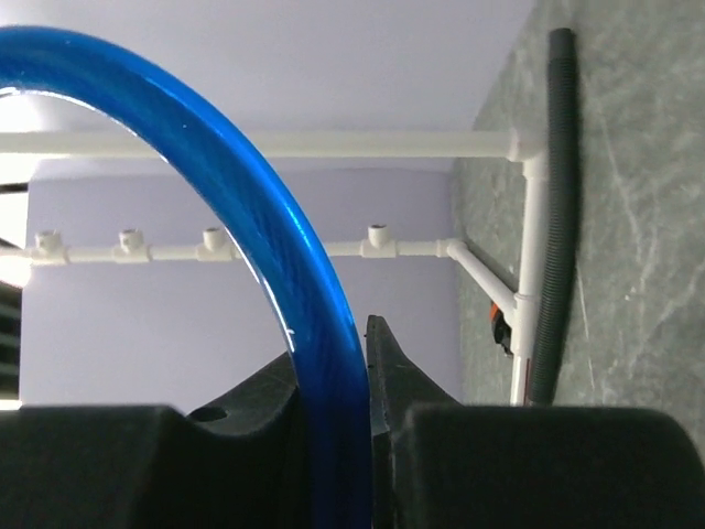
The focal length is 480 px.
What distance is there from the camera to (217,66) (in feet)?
2.19

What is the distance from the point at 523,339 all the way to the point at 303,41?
452 millimetres

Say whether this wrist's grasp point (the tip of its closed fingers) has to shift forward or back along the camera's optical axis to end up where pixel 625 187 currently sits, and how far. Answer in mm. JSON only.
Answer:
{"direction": "forward", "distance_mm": 207}

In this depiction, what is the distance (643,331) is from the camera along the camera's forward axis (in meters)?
0.34

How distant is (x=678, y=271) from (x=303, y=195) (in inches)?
30.80

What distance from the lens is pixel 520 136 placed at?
1.484 feet

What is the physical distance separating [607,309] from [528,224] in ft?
0.43

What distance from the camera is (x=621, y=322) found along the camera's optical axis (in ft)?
1.20

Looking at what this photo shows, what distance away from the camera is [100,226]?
0.99m

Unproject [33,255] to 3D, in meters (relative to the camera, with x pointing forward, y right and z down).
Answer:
(0.871, -0.572, -0.017)

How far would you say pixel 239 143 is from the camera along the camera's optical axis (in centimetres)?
8.4

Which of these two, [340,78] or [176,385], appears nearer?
[340,78]

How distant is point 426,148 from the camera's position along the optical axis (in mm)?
462

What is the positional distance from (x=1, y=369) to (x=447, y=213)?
267.2 cm

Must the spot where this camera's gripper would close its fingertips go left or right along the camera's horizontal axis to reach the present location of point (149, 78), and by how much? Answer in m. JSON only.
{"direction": "left", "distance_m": 0.035}

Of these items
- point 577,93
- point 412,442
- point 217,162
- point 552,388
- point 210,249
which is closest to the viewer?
point 412,442

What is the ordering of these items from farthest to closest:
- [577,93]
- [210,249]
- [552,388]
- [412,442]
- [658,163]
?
[210,249] → [552,388] → [577,93] → [658,163] → [412,442]

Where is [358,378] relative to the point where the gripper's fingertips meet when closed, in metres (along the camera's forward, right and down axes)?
(-0.061, 0.001, 0.003)

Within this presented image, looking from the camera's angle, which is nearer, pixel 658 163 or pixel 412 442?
pixel 412 442

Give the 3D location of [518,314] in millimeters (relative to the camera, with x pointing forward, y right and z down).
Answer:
(503, 177, 53)

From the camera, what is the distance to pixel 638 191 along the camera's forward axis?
34.0 centimetres

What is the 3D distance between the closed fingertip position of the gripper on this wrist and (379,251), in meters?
0.70

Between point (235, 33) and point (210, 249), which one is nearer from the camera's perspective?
point (235, 33)

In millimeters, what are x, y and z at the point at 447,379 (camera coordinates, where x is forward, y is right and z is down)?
(917, 184, 222)

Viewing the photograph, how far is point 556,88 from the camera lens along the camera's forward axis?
43.1 cm

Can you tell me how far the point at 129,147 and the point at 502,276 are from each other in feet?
1.57

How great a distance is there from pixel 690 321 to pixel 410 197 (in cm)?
73.7
